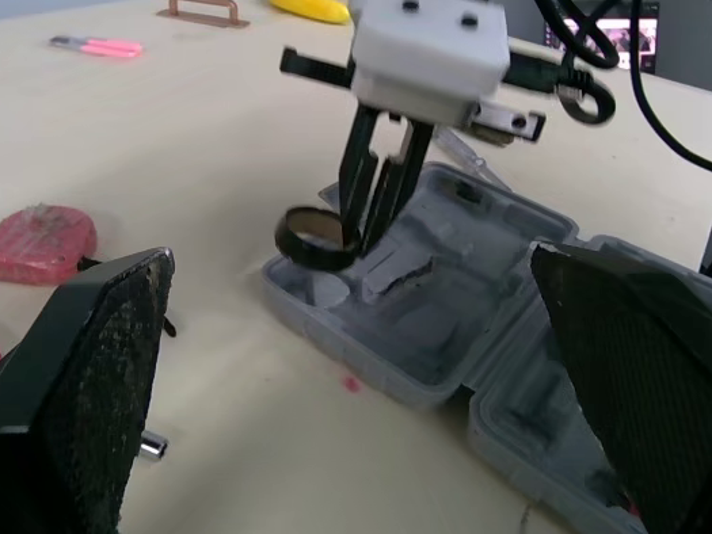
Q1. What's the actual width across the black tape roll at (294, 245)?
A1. Around 2.9 centimetres

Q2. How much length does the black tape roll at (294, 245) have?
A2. Around 4.2 centimetres

